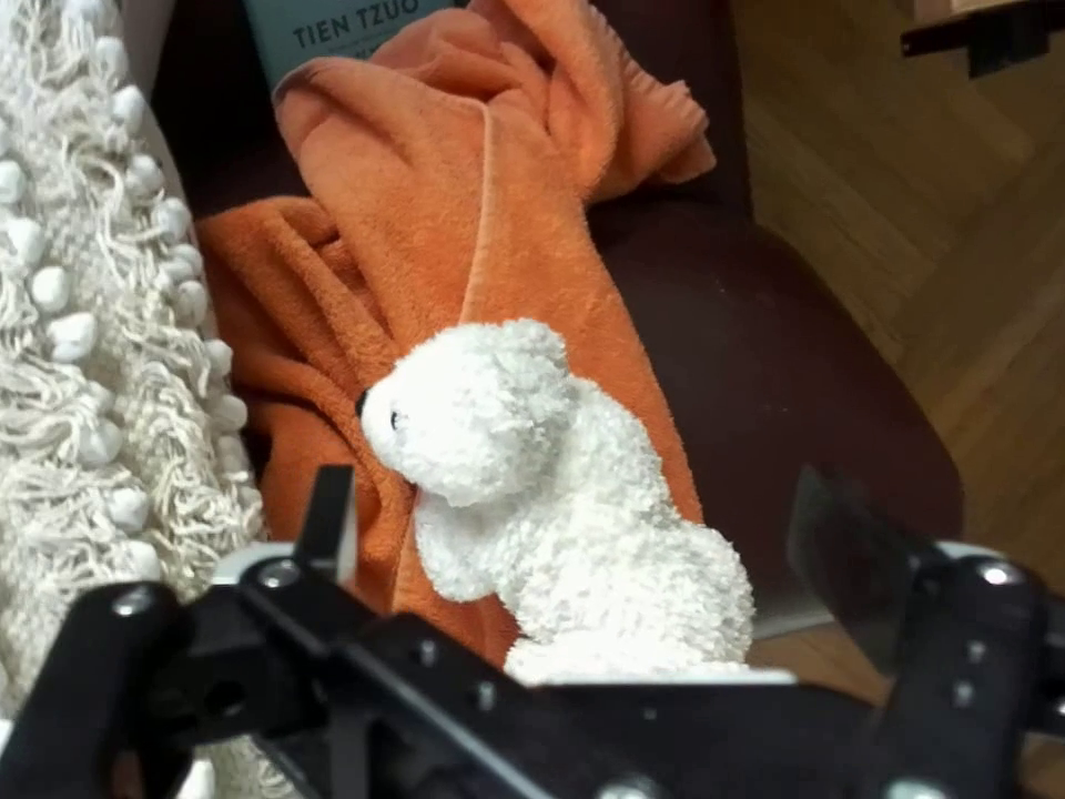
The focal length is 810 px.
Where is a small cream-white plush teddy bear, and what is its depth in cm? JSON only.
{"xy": [554, 531], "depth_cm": 27.4}
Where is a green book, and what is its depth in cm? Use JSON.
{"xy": [316, 37], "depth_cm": 61.2}
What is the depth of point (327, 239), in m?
0.378
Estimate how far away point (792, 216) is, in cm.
114.8
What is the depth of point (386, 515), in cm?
34.4
